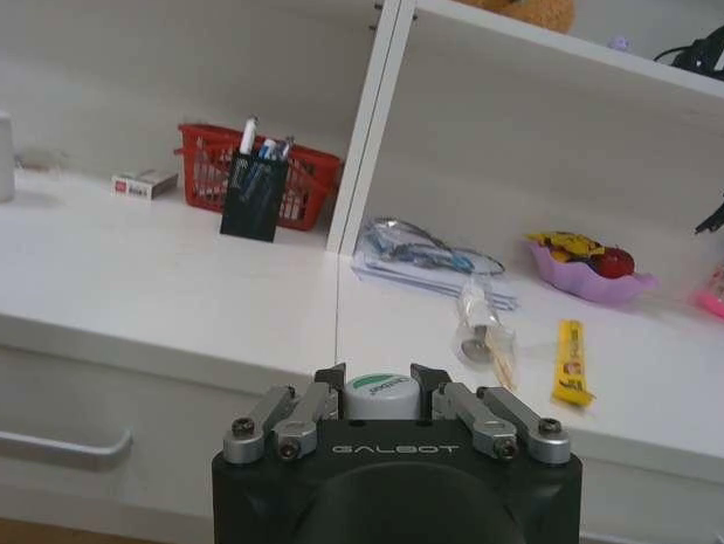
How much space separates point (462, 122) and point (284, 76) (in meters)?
0.323

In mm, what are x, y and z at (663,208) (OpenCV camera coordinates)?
(590, -124, 891)

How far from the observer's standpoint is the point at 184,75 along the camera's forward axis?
776mm

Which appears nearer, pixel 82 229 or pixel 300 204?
pixel 82 229

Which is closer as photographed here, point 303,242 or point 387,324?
point 387,324

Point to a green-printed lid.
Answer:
(383,394)

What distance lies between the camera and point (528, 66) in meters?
0.704

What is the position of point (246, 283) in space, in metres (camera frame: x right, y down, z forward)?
(-0.113, 0.011, 0.446)

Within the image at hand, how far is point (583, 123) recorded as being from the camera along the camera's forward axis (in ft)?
2.724

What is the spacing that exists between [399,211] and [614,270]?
392 mm

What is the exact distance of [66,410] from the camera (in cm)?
31.5

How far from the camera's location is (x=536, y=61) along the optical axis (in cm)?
66.5

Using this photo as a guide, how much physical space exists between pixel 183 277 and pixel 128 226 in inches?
6.38

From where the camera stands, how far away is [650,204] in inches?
34.88

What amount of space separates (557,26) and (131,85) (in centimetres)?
67.7

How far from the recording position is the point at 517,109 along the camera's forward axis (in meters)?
0.818

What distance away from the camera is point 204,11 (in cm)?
74.6

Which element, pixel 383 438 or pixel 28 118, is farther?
pixel 28 118
